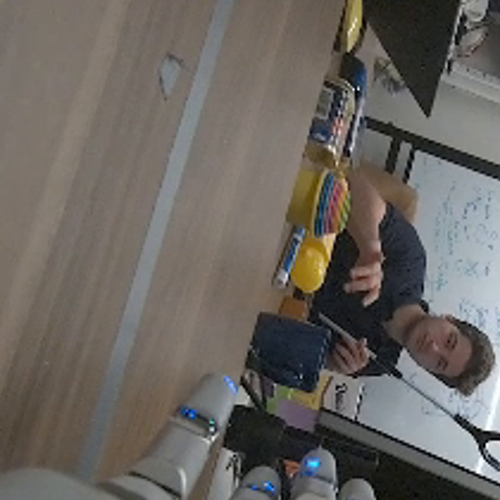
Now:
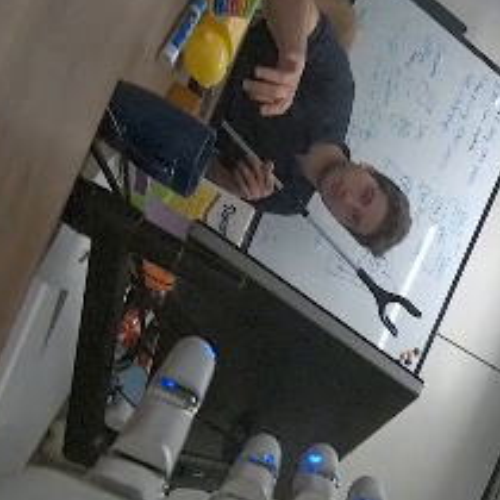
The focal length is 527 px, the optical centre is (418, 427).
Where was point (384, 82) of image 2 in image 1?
[445, 235]
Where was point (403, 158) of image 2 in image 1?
[475, 293]
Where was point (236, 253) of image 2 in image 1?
[351, 425]
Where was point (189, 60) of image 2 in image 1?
[295, 276]
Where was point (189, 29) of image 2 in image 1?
[294, 253]
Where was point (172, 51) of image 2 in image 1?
[283, 274]
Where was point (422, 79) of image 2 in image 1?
[479, 223]
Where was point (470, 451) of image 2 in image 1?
out of view
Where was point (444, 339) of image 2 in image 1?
out of view
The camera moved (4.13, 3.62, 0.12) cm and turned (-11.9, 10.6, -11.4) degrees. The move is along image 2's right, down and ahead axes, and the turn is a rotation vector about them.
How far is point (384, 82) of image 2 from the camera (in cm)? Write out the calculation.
In image 1: (445, 235)
Lens distortion: small, but non-square pixels can throw off triangulation
Depth ≈ 196.0 cm
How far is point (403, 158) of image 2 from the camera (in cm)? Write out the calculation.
In image 1: (475, 293)
Lens distortion: small, but non-square pixels can throw off triangulation
Depth ≈ 202.3 cm
